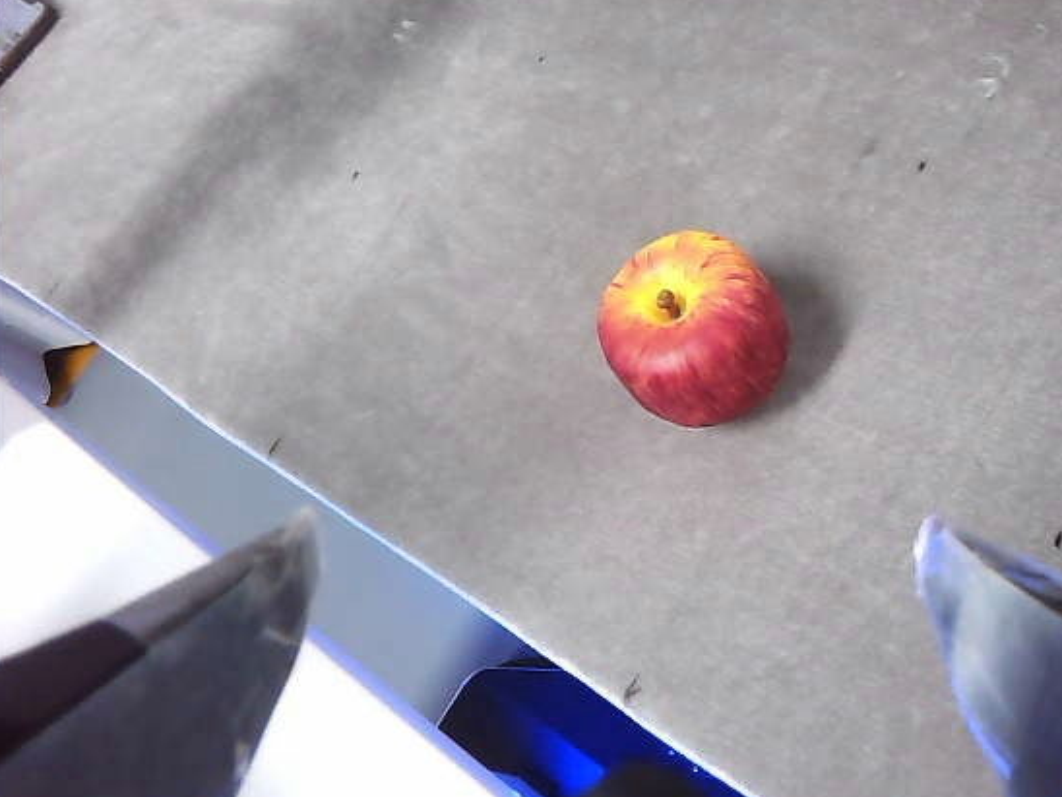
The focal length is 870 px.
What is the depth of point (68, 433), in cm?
48.7
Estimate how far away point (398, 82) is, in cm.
51.3
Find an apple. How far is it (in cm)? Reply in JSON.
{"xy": [694, 336], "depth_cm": 31.1}
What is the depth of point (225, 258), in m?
0.500
